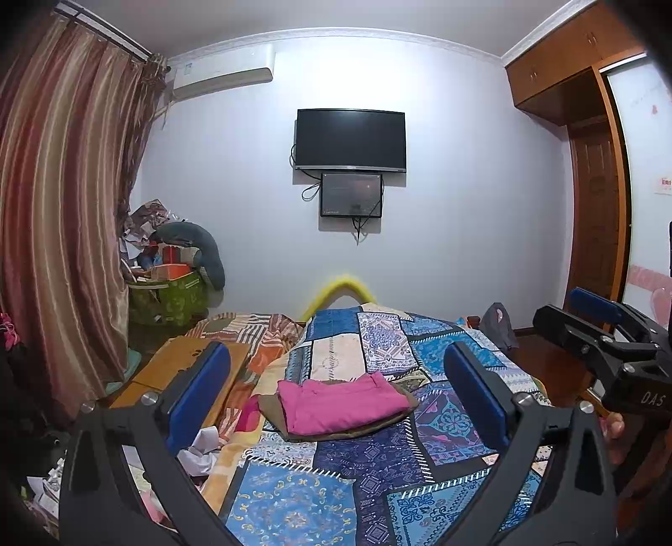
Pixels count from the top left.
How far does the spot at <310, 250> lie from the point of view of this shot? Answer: 1.76 metres
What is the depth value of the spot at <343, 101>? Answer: 1.55 metres
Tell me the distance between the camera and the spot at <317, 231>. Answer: 1.73 metres
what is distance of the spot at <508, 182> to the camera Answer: 1.65 metres
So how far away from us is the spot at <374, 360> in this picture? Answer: 0.79 metres
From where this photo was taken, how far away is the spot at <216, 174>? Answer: 1.65 metres
